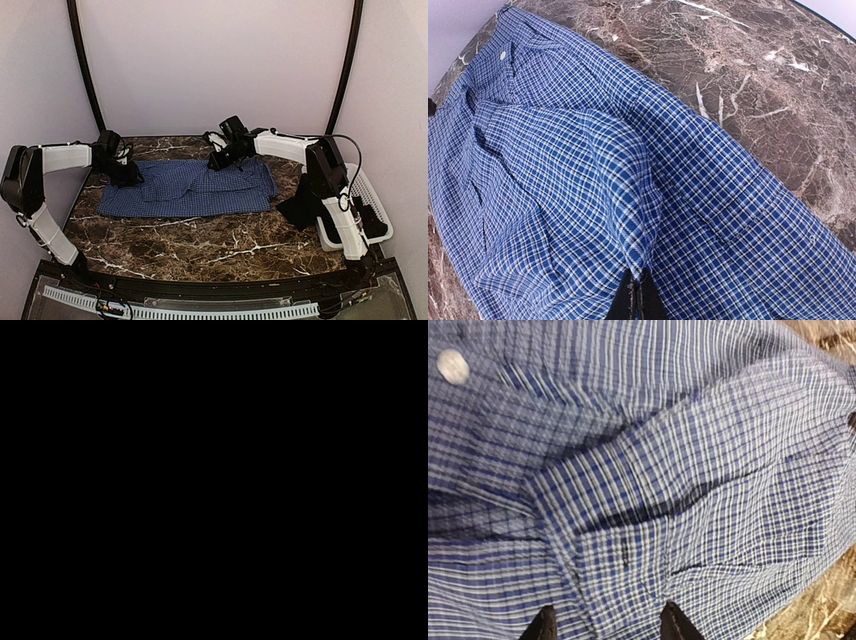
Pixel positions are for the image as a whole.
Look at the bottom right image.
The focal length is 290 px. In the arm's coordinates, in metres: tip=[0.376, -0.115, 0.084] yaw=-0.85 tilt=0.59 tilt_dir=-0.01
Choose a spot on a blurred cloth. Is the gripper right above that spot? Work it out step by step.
Blurred cloth: at (635, 474)
Going straight down, the gripper lands at: (567, 571)
Gap right in the picture ≈ 0.037 m
Gap up in the picture ≈ 0.050 m
Picture right, in the arm's axes = (cos(yaw), sin(yaw)) = (cos(-0.85), sin(-0.85)) = (0.660, -0.751)
Picture up, in the arm's axes = (-sin(yaw), cos(yaw)) = (0.751, 0.660)
Move = gap right * picture right + gap up * picture up = 0.037 * (0.660, -0.751) + 0.050 * (0.751, 0.660) = (0.062, 0.005) m
New position = tip + move = (0.376, -0.115) + (0.062, 0.005) = (0.438, -0.110) m
Length of the move = sqrt(0.062^2 + 0.005^2) = 0.062 m
Lined up (within 0.02 m)? 0.062 >= 0.02, so no
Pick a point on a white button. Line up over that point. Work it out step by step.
White button: at (453, 366)
Going straight down, the gripper lands at: (567, 571)
Gap right in the picture ≈ -0.058 m
Gap up in the picture ≈ 0.105 m
Picture right, in the arm's axes = (cos(yaw), sin(yaw)) = (cos(-0.85), sin(-0.85)) = (0.660, -0.751)
Picture up, in the arm's axes = (-sin(yaw), cos(yaw)) = (0.751, 0.660)
Move = gap right * picture right + gap up * picture up = -0.058 * (0.660, -0.751) + 0.105 * (0.751, 0.660) = (0.041, 0.113) m
New position = tip + move = (0.376, -0.115) + (0.041, 0.113) = (0.417, -0.002) m
Length of the move = sqrt(0.041^2 + 0.113^2) = 0.120 m
Lined up to begin with (within 0.02 m)? 0.120 >= 0.02, so no
